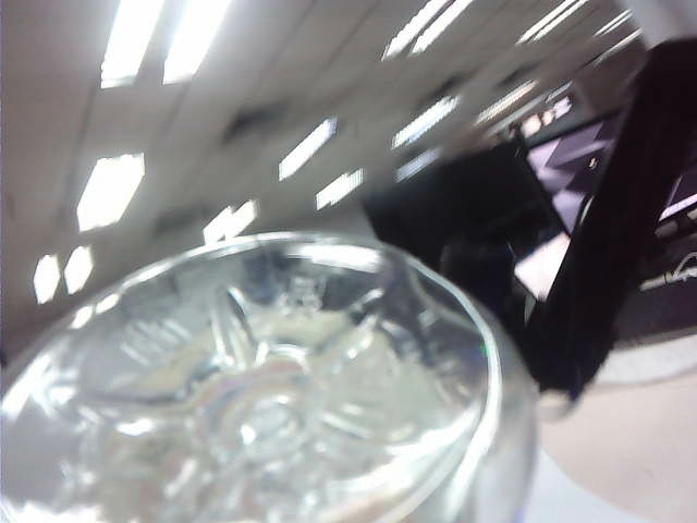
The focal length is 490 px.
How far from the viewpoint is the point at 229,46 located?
2777mm

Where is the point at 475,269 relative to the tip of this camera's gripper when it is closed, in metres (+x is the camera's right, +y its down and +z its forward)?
(0.105, -0.032, 0.308)

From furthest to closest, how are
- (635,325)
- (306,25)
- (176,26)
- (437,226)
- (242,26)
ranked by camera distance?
(306,25)
(242,26)
(176,26)
(437,226)
(635,325)

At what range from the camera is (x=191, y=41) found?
8.524ft

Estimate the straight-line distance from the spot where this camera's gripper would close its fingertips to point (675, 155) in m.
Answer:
0.350

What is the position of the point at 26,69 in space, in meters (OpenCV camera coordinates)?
(-1.494, -0.874, 2.231)

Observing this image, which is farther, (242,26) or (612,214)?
(242,26)

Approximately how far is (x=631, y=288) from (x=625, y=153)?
9.8cm

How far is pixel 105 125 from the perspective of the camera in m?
2.929

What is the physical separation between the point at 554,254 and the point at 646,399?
1.690 ft

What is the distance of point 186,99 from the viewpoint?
3082 mm

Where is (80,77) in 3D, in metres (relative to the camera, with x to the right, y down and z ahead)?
(-1.373, -0.915, 2.456)

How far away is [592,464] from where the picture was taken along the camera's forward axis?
662mm

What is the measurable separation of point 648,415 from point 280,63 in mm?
3026

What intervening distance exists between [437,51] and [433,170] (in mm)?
3124

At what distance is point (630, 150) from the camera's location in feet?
1.156

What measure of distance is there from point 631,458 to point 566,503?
10.9 centimetres

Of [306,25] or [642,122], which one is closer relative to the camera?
[642,122]

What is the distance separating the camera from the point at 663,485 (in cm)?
55.8

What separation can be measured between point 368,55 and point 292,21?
0.925m

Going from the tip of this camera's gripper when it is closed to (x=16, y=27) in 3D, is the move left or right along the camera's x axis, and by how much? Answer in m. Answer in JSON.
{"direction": "left", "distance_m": 1.372}

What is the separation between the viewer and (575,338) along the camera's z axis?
0.376 m

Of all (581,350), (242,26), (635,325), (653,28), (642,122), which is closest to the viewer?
(642,122)

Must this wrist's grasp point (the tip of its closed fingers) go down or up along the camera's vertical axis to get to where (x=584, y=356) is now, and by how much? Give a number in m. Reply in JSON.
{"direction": "down", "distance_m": 0.033}

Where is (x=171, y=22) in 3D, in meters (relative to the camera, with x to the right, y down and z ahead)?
(-0.900, -1.162, 2.402)

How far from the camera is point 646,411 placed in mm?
725

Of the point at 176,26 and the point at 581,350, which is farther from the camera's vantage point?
the point at 176,26
